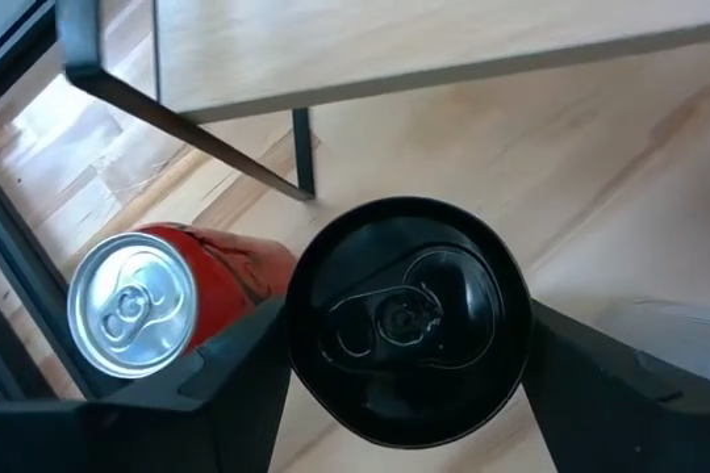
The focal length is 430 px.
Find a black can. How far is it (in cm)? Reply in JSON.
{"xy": [408, 310], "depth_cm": 9.1}
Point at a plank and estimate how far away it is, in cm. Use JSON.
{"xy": [259, 57], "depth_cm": 12.8}
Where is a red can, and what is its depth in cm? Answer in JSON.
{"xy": [174, 277], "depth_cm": 15.7}
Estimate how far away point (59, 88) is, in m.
0.319
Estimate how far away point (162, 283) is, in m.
0.156
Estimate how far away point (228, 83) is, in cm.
12.9
